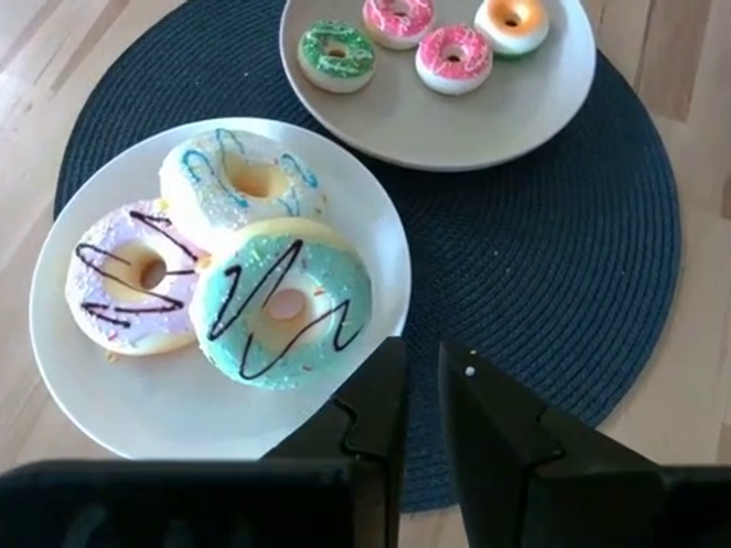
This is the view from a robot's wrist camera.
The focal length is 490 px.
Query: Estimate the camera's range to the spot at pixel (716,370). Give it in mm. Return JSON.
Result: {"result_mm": 269}
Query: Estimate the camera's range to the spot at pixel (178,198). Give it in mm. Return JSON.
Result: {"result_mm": 239}
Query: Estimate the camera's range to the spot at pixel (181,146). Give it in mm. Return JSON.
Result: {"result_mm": 255}
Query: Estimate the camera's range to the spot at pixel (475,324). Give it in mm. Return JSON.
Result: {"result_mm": 278}
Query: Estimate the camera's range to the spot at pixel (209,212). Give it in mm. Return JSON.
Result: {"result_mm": 235}
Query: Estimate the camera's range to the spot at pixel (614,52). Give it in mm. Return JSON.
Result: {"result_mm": 351}
